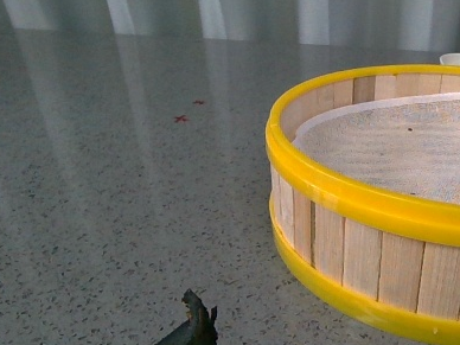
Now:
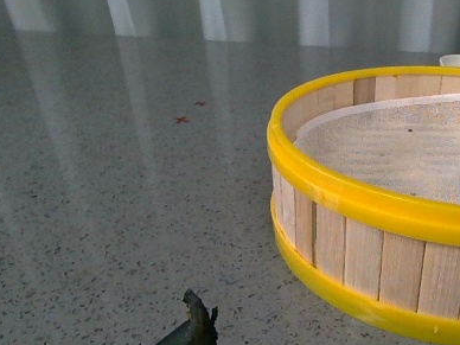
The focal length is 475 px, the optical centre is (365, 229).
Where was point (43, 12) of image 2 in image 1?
[42, 10]
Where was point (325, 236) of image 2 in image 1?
[324, 236]
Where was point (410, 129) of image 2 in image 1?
[410, 128]
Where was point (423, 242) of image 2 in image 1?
[423, 242]
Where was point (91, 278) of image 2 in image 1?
[89, 278]
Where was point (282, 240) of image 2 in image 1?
[281, 239]
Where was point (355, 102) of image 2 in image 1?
[354, 101]
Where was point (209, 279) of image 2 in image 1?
[207, 279]
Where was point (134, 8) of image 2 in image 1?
[133, 7]
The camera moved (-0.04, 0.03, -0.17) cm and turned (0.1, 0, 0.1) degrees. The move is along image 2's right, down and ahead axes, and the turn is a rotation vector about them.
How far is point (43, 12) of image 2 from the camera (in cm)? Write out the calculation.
In image 1: (42, 10)
Lens distortion: too large to triangulate
Depth ≈ 70.3 cm
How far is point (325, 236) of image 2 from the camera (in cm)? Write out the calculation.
In image 1: (324, 236)
Lens distortion: small
Corrected for the turn = (324, 236) rotated by (-0.1, 0, -0.1) degrees = (324, 237)
Disparity in x = 324 - 325 = -1 px, too small to triangulate
Depth ≈ 20.8 cm
